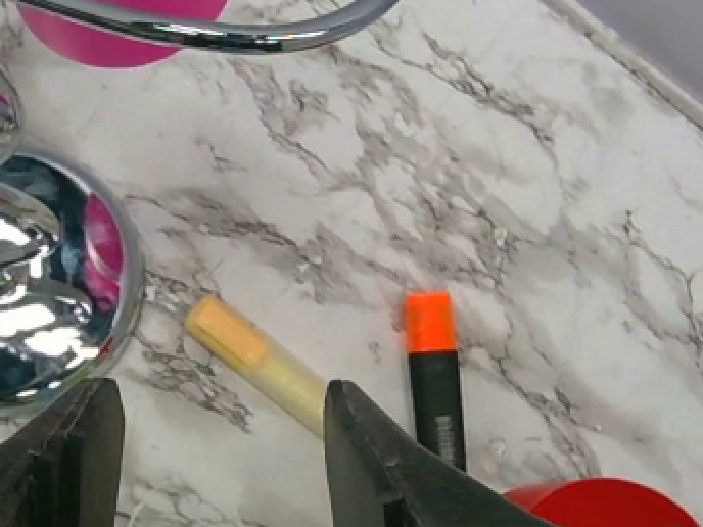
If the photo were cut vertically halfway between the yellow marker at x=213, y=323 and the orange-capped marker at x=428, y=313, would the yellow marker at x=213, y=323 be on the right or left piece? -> left
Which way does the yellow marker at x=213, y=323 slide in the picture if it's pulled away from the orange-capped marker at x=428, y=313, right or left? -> left
